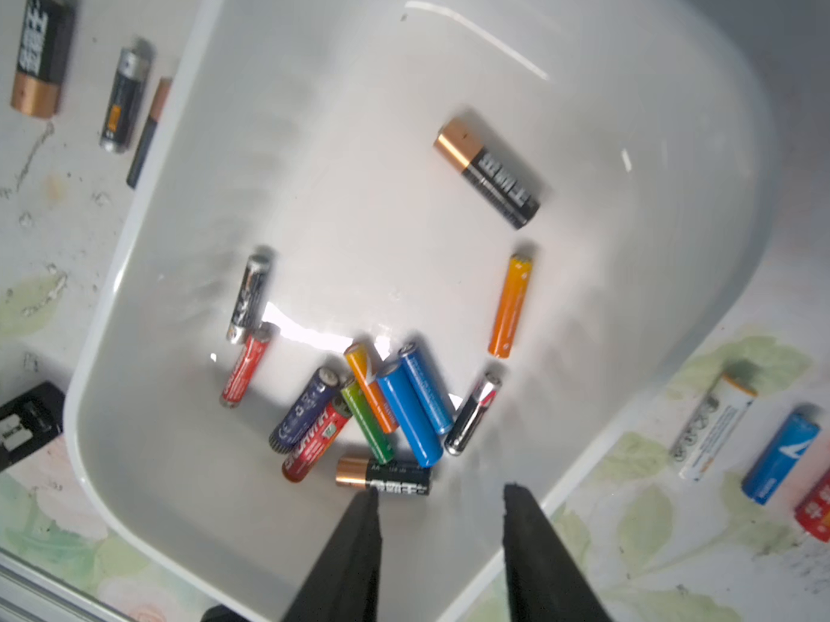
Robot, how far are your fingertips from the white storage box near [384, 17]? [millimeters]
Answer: 166 mm
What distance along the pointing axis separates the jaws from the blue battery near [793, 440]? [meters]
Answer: 0.069 m
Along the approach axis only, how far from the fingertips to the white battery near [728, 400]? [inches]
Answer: 2.9 in
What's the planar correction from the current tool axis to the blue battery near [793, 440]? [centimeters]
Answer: right: 16.2 cm / down: 5.6 cm
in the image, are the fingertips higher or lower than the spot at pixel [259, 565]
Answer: higher
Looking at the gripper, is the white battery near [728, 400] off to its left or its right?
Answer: right
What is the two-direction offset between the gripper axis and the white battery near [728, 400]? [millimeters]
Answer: right: 130 mm / down: 38 mm
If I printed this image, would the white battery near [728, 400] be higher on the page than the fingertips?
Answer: yes
